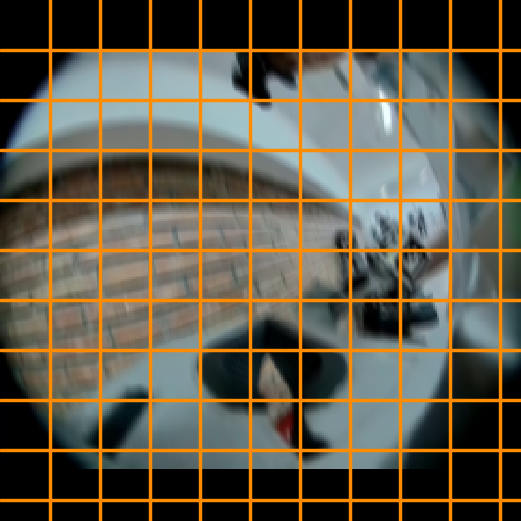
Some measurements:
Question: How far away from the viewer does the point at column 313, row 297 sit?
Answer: 20.9 cm

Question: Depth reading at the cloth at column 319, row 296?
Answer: 20.9 cm

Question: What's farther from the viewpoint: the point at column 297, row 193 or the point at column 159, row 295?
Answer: The point at column 297, row 193

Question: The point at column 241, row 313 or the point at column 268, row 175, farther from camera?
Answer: The point at column 268, row 175

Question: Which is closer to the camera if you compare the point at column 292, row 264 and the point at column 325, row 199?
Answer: The point at column 292, row 264

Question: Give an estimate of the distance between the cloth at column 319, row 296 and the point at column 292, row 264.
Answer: 27.5 cm

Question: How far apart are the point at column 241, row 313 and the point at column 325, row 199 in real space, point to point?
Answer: 96.3 cm

